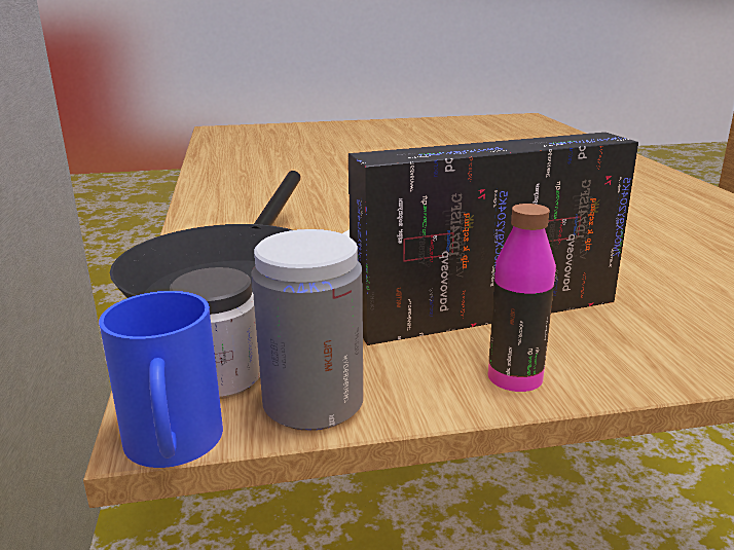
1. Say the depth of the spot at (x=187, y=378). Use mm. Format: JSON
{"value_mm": 477}
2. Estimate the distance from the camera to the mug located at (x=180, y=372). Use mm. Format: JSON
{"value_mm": 471}
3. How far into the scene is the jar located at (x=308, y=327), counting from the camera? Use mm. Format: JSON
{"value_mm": 490}
